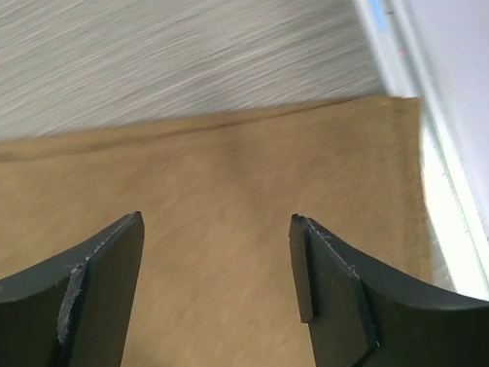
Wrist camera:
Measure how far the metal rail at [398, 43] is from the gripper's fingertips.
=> 23.3 centimetres, roughly.
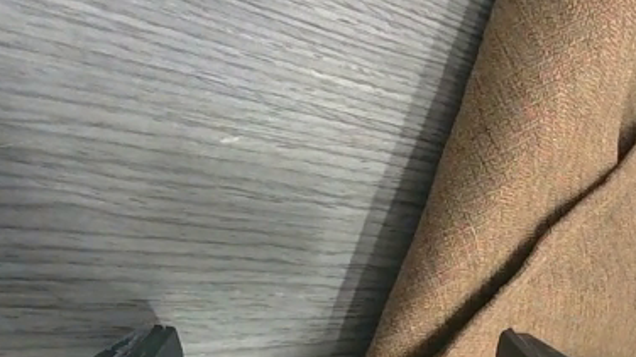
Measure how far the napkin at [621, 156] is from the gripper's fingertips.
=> 13.7 centimetres, roughly.
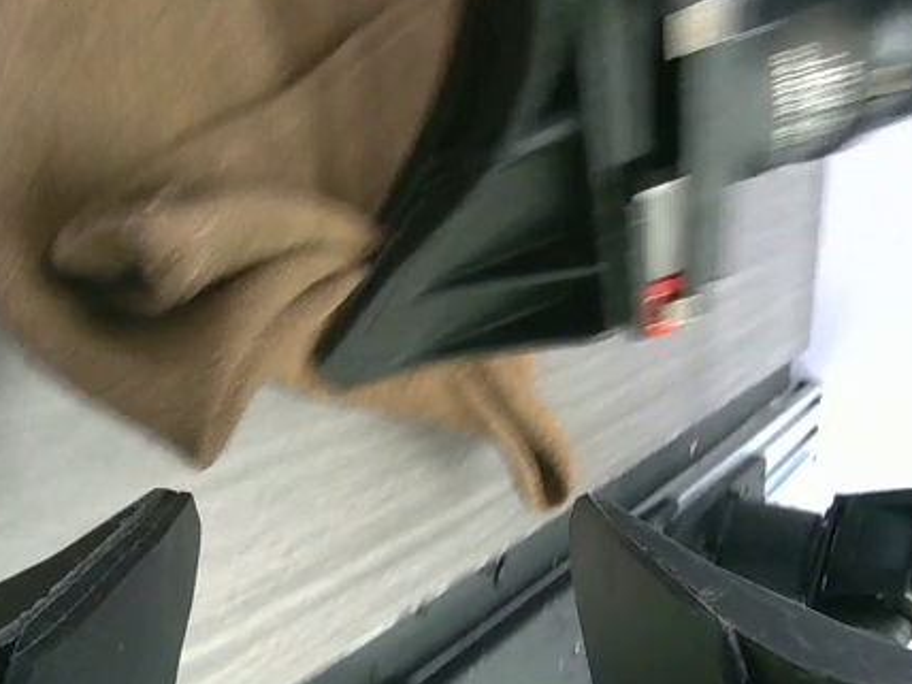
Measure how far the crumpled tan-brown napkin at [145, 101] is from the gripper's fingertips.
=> 9.9 centimetres, roughly.
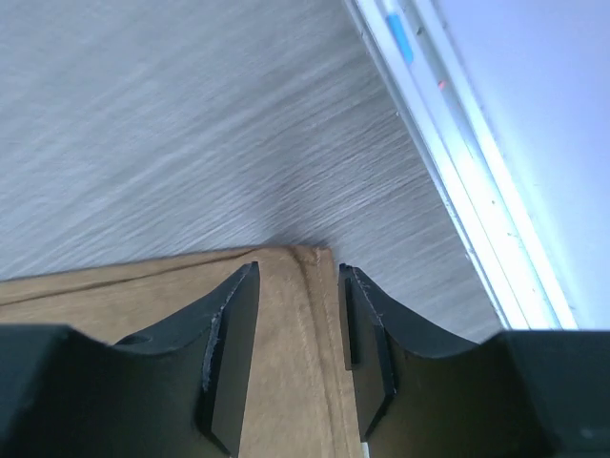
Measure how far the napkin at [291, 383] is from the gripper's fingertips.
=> 11.7 centimetres, roughly.
